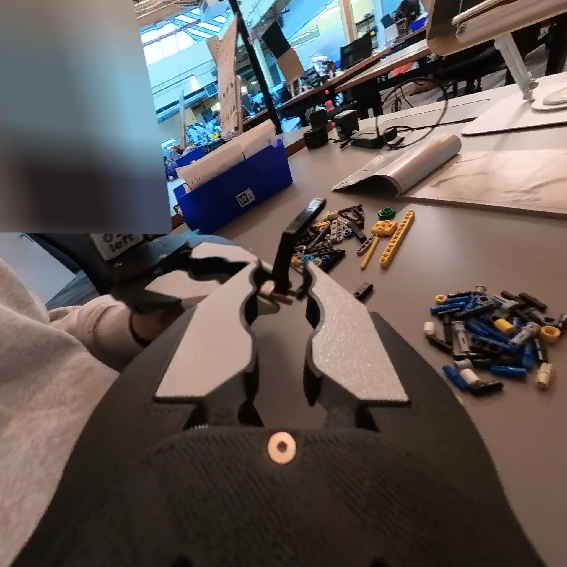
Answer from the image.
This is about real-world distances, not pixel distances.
If I drew a straight line from point (234, 186) to point (521, 491), how long would it be? Tell me briefly.
Answer:
58.7 cm
Is point (521, 491) less than 6 cm out from the lens? Answer yes or no.
Answer:
no
What's the as-the-crow-flies distance from point (361, 283) to point (347, 141)? Tell me briefly.
Answer:
Straight line: 55.9 cm.
What's the distance to point (315, 351) from the camera position? Answer in a sentence.
Answer:
The camera is 7.6 cm from point (315, 351).
distance camera point (347, 141)
Tell me briefly.
Answer:
About 64.6 cm.
